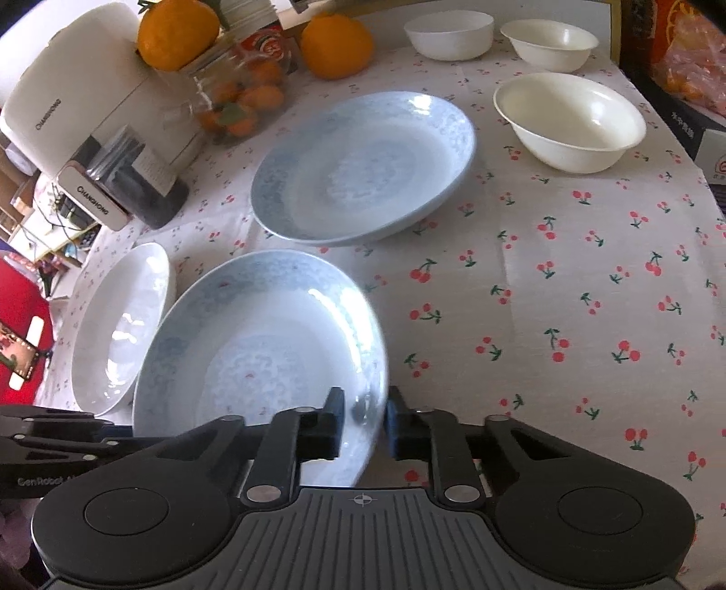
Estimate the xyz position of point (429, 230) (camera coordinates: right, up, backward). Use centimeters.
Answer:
(4.2, 5.3, -21.0)

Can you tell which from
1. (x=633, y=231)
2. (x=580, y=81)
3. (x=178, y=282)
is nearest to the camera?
(x=633, y=231)

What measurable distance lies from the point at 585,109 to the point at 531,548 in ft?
0.962

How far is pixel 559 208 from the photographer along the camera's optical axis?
0.611 feet

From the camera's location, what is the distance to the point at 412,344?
0.179 m

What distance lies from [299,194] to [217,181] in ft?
0.440

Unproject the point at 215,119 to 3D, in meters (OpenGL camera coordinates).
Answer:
(-0.176, 0.231, -0.329)

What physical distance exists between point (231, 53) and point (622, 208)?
0.408 meters

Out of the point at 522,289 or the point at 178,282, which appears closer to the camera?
the point at 522,289

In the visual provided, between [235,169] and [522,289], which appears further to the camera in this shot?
[235,169]

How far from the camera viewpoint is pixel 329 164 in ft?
0.873

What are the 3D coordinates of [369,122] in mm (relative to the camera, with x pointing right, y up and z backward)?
(5, 173, -273)

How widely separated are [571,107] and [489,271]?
0.565ft

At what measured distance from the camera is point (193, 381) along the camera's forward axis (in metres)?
0.188

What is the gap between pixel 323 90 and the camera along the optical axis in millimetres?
349

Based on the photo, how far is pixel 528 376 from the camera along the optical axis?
0.152 metres

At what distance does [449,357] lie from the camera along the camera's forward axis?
0.555 feet

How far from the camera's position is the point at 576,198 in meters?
0.185

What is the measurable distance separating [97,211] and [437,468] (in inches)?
17.00

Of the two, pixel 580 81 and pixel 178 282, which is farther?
pixel 178 282

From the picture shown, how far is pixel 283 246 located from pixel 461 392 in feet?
0.533

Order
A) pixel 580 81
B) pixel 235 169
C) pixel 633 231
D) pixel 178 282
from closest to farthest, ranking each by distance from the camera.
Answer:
pixel 633 231 < pixel 580 81 < pixel 178 282 < pixel 235 169

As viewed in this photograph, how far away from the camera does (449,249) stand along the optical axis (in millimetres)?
199
